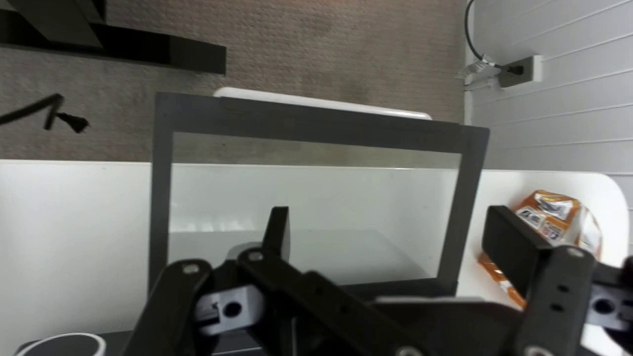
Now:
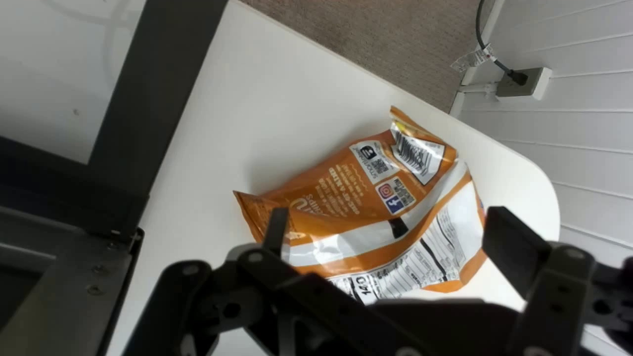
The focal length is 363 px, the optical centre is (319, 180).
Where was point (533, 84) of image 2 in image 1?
[530, 71]
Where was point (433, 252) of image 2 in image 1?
hidden
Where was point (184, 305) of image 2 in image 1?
on the gripper
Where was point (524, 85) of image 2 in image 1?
[523, 73]
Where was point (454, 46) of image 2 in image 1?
[448, 58]
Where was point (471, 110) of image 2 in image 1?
[482, 103]
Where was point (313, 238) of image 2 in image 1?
hidden
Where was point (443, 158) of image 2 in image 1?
[572, 206]
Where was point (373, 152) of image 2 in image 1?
[529, 212]
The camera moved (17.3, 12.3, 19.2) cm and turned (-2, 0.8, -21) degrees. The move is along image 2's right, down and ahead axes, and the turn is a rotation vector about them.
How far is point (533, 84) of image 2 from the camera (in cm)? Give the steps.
In image 1: (530, 71)
Lens distortion: small
Corrected for the turn = (530, 71) rotated by (2, -0.8, 21) degrees = (552, 141)
Parallax in y = 141 - 84 = 57 px
Pixels from centre = 141 - 180 = -39 px
Depth = (focal length × move down - pixels from centre × move ahead) / parallax = (363 × 12.3 - (-39) × 19.2) / 57 = (4464.9 - (-748.8)) / 57 = 5213.7 / 57 = 91.5 cm
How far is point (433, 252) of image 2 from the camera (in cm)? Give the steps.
In image 1: hidden, so can't triangulate
Depth by eye ≈ 21.6 cm
